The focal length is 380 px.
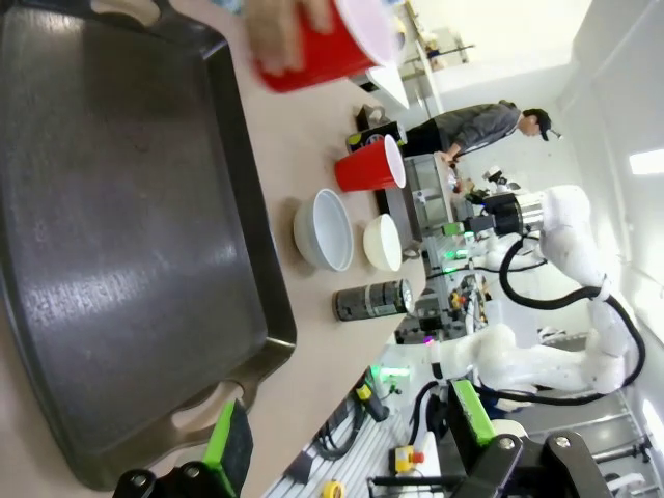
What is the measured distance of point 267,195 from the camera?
0.459m

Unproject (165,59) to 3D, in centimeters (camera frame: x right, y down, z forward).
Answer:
(-16.8, -20.9, 33.7)

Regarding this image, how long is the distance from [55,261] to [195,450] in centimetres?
21.2

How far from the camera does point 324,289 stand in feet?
1.774

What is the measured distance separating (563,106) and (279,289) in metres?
4.575

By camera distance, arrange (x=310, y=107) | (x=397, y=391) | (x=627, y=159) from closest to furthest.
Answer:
(x=310, y=107) < (x=397, y=391) < (x=627, y=159)

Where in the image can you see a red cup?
(323, 43)

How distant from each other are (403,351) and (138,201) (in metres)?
0.936

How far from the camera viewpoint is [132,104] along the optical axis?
11.64 inches

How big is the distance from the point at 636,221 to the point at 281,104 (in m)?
3.874

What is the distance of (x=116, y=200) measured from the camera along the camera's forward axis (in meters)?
0.273

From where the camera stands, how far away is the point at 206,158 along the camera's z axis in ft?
1.243

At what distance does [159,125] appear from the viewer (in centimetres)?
32.5

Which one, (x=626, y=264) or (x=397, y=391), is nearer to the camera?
(x=397, y=391)

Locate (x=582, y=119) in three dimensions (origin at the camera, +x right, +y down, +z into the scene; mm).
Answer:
(2856, -1515, 3272)

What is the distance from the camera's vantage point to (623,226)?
118.90 inches

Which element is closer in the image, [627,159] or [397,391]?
[397,391]

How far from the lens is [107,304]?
0.254m
